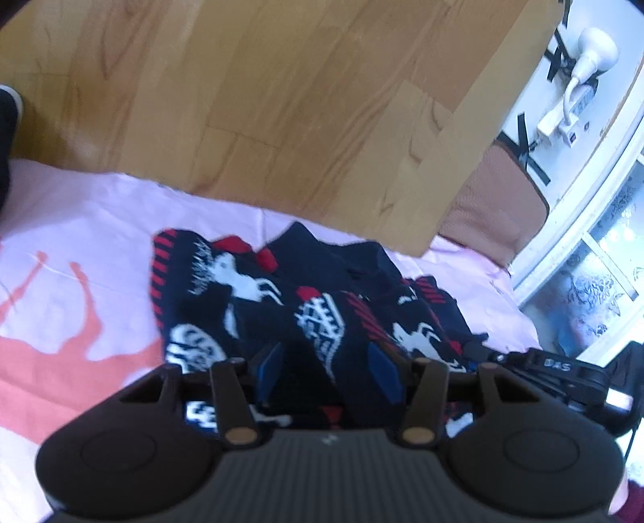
Can you estimate how far the spot at column 427, row 31 is from the spot at column 157, row 259? Use millimetres. No need to be exact.
356 mm
Can you estimate how far the spot at column 272, row 171 is from the spot at column 199, row 216? Use millimetres. No need to be exact.
102 mm
Can you estimate how far the spot at column 255, row 207 is from the spot at column 259, row 84? Use millimetres. No need to be exact.
145 mm
What distance is the spot at column 427, row 31 from the camera at? Use millimetres. No need to be exact.
248 mm
What is the distance between the camera and the spot at column 157, row 259? Use millimetres. No need to be exact.
177 mm
Checking: how far is the spot at column 272, row 171 from my camera right now? Use millimetres. No need to be exact.
330 mm
Estimate the camera's range to the spot at column 259, row 84. Use millimetres. No need to be exact.
256 mm
Looking at this photo, is the spot at column 199, row 216 or the spot at column 290, row 213 farther from where the picture was taken?
The spot at column 290, row 213
